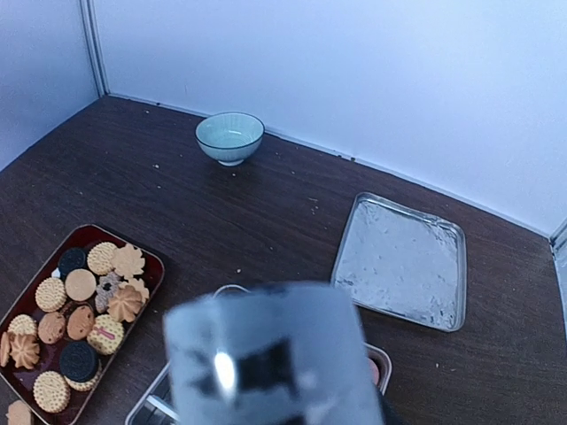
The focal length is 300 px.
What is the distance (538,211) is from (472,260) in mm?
239

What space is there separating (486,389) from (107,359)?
437 millimetres

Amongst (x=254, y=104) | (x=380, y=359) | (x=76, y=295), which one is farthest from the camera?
(x=254, y=104)

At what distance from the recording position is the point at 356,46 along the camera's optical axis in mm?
425

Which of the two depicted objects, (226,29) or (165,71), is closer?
(226,29)

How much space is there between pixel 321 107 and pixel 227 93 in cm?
20.0

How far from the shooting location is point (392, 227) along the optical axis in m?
0.427

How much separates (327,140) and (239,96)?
0.198 metres

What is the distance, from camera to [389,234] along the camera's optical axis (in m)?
0.417

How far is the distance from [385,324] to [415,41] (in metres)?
0.405

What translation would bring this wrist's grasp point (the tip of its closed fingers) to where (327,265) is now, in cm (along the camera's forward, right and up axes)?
(28.5, 4.8, -1.6)

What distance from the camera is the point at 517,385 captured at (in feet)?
0.856

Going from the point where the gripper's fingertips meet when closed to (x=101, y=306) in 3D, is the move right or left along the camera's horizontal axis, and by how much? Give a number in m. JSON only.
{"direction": "left", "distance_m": 0.215}

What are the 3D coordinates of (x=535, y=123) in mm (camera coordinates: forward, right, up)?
(367, 412, 144)

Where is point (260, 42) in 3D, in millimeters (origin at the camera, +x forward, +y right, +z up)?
(479, -50, 300)

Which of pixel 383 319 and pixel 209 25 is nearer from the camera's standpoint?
pixel 383 319

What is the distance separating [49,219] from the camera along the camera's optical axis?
14.77 inches

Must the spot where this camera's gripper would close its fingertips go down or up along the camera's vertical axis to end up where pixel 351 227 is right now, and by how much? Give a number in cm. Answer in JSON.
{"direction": "up", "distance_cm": 3.0}

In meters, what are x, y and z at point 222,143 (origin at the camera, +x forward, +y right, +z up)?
(0.500, -0.112, 0.113)

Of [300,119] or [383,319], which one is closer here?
[383,319]

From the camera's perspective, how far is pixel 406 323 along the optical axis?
32.5cm

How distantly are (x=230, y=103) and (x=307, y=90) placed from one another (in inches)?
6.85

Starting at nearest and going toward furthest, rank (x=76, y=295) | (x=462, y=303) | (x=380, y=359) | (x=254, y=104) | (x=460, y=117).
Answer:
(x=380, y=359) < (x=76, y=295) < (x=462, y=303) < (x=460, y=117) < (x=254, y=104)

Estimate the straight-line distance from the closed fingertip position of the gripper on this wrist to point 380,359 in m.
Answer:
0.199

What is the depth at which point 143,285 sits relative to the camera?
12.32 inches

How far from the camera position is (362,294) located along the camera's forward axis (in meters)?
0.347

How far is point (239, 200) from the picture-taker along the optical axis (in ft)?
1.446
